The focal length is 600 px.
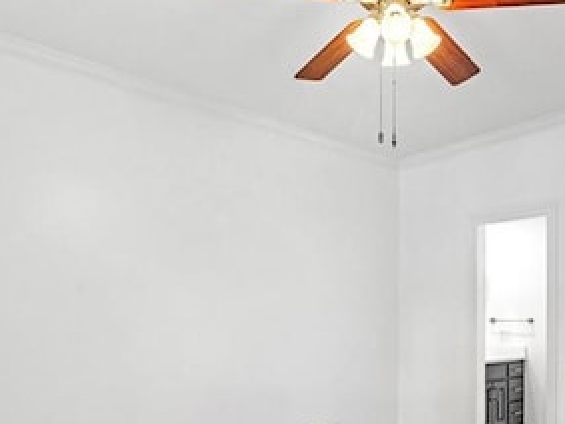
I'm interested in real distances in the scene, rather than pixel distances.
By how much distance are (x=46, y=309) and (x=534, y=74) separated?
9.95 feet

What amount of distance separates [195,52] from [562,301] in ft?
9.30

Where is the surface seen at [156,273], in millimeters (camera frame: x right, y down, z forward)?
(-753, 393, 3844)

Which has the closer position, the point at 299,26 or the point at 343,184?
the point at 299,26

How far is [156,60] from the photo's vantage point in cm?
362

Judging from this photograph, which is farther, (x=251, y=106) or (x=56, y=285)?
(x=251, y=106)

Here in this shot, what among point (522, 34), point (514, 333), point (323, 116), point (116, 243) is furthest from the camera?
point (514, 333)

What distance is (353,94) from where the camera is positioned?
396 cm

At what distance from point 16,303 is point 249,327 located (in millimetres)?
1472

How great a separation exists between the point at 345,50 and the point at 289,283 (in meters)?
2.32

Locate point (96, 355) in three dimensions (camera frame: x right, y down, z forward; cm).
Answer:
(-103, 82, 355)

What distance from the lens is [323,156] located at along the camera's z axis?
15.9 feet

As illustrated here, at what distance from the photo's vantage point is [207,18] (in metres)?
3.10

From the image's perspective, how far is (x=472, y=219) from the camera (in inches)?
184

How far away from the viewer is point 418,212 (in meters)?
5.16

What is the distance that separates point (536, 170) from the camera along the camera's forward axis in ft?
13.9

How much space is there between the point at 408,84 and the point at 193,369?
2255 millimetres

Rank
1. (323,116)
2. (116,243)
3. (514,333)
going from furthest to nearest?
(514,333)
(323,116)
(116,243)

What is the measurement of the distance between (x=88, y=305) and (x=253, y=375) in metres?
1.23

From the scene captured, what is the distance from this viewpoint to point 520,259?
5.75 meters

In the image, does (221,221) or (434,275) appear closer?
(221,221)

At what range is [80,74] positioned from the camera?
12.1 ft

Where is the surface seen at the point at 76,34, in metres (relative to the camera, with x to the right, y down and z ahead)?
(-1.01, -0.88, 3.37)
